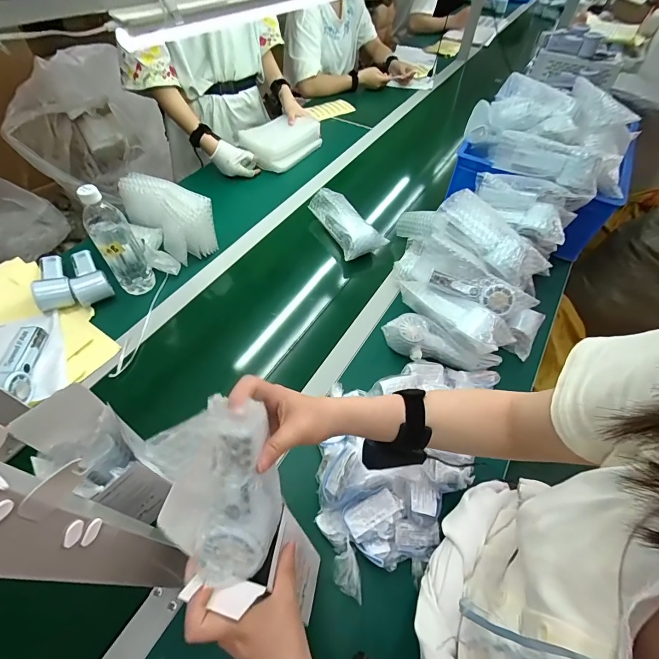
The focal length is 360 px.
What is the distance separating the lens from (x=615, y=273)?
131.7 centimetres

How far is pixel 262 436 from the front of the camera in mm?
287

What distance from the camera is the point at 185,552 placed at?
31.2 centimetres

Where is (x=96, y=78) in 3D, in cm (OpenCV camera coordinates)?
(-84.4, -91.2, 130.4)

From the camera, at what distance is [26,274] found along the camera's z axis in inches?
28.38

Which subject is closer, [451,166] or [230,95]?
[230,95]

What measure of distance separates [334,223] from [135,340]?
0.486 m

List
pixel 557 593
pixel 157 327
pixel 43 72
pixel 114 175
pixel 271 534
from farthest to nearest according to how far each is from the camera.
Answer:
pixel 114 175, pixel 43 72, pixel 157 327, pixel 271 534, pixel 557 593

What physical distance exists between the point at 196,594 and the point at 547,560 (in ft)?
0.873

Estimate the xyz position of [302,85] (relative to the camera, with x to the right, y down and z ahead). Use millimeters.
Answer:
(-101, -899, 1325)

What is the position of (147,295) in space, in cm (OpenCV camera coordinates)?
(-37.4, -7.1, 74.0)

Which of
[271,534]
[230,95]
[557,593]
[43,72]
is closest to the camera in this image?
[557,593]

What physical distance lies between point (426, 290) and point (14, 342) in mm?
722

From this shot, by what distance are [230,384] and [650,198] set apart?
69.14 inches

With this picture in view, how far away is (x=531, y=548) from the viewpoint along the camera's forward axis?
0.834 ft

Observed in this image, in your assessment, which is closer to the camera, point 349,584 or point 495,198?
point 349,584

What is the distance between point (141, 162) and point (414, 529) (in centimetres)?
164.7

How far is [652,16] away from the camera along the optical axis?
1.387 metres

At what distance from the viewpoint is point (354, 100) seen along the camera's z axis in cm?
130.5

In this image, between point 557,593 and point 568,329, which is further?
point 568,329

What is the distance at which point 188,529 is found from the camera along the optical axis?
301mm

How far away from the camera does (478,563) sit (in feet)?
1.287

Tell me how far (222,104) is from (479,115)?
67.5cm
